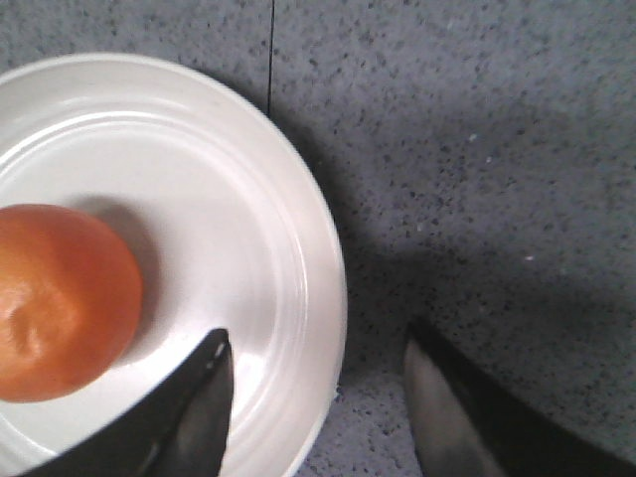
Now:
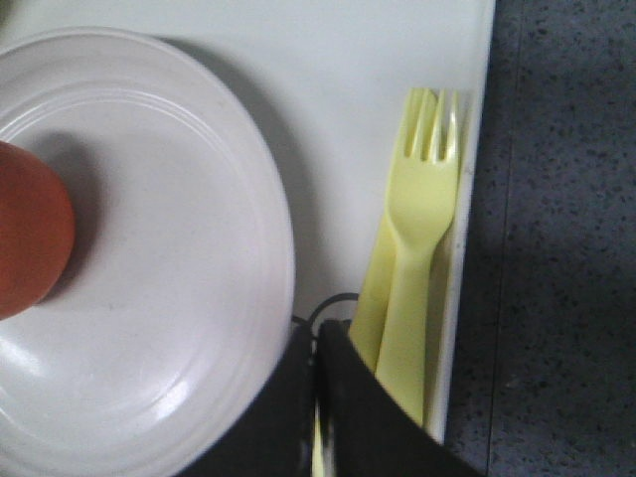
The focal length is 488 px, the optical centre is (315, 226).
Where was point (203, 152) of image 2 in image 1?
out of view
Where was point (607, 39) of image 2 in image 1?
out of view
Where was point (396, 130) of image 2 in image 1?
out of view
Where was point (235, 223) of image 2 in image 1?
out of view
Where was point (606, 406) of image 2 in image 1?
out of view
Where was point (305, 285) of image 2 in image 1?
out of view
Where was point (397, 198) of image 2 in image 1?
out of view
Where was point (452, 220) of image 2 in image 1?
out of view
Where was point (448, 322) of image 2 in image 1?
out of view
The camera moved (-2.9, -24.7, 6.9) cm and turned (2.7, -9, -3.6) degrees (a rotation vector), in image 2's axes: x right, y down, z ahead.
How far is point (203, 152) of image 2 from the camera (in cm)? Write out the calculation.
Match in image 1: out of view, so can't triangulate
Depth by eye ≈ 20.5 cm
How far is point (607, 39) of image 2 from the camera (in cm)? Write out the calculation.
Match in image 1: out of view, so can't triangulate
Depth by eye ≈ 17.9 cm
